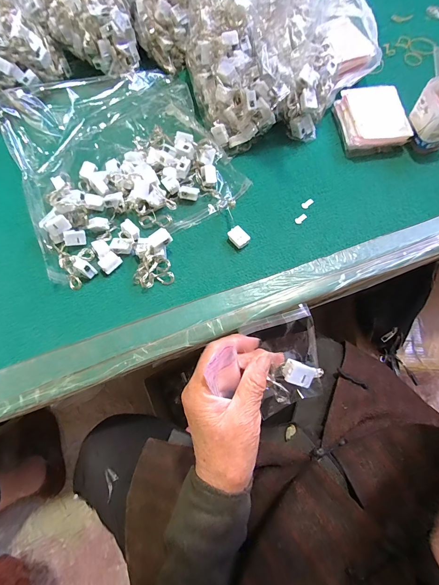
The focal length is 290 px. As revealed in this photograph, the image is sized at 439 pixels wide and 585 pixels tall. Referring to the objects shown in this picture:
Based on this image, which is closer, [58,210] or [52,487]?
[58,210]

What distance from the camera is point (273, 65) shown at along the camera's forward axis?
0.401 meters

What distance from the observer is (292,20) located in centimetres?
40.3

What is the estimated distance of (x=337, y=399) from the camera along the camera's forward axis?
36.8cm

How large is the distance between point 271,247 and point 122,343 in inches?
9.15

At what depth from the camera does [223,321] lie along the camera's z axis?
36.0 cm

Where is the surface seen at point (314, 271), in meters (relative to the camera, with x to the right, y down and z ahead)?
(0.126, -0.028, 0.378)

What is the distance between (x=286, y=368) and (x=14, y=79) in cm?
61.5

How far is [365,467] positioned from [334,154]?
0.414 metres

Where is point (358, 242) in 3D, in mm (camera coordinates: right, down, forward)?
(188, -68, 387)

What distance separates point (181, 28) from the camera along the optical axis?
1.568 ft

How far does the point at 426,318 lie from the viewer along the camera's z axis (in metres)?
0.728

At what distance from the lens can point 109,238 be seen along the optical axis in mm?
399

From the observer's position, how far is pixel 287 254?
15.26 inches

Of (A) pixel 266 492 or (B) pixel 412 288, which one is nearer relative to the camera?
(A) pixel 266 492

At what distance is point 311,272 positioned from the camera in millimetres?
378

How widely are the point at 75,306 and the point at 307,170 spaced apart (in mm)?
386

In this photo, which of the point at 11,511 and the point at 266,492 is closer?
the point at 266,492

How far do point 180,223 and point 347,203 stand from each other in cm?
23.9

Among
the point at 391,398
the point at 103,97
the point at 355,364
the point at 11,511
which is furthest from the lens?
the point at 11,511

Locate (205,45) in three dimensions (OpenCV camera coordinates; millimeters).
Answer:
(-21, -360, 415)

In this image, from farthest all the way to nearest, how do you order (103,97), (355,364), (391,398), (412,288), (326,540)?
1. (412,288)
2. (103,97)
3. (355,364)
4. (391,398)
5. (326,540)

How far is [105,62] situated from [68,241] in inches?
13.71
